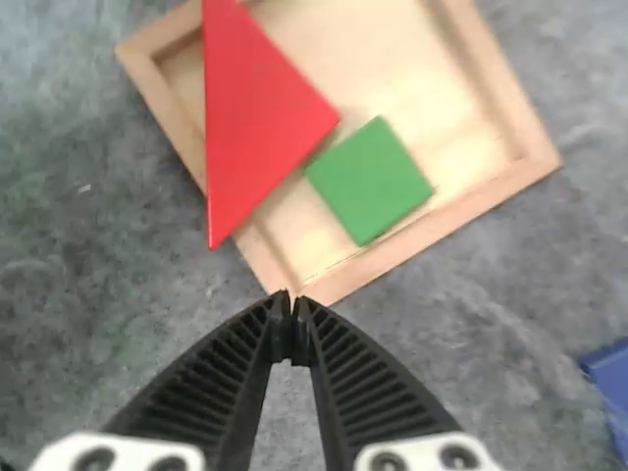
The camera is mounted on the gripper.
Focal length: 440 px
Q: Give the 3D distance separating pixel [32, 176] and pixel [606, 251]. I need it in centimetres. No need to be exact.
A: Approx. 23 centimetres
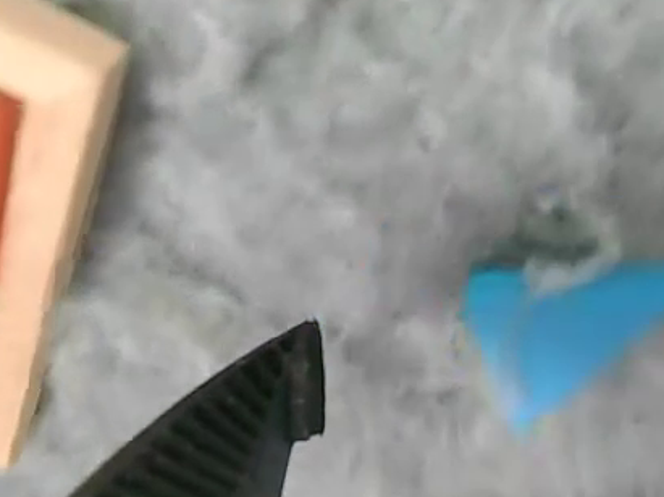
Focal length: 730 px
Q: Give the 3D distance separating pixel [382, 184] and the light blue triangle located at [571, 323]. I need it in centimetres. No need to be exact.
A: Approx. 4 centimetres
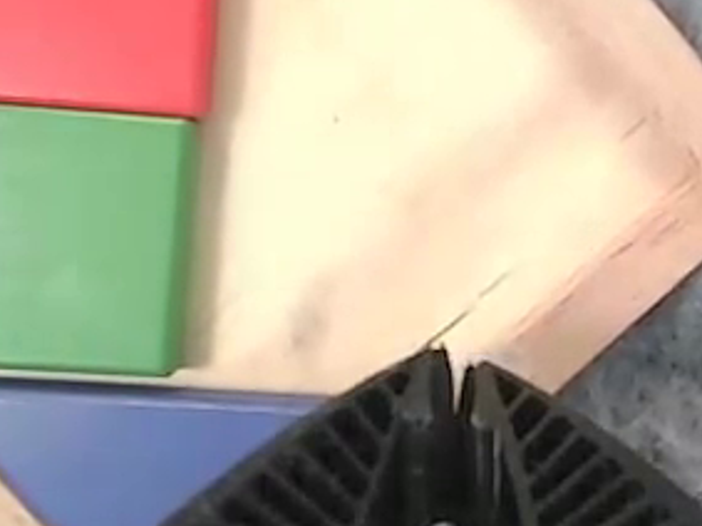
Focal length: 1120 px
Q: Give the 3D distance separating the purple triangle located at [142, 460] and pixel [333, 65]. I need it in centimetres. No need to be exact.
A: Approx. 6 centimetres
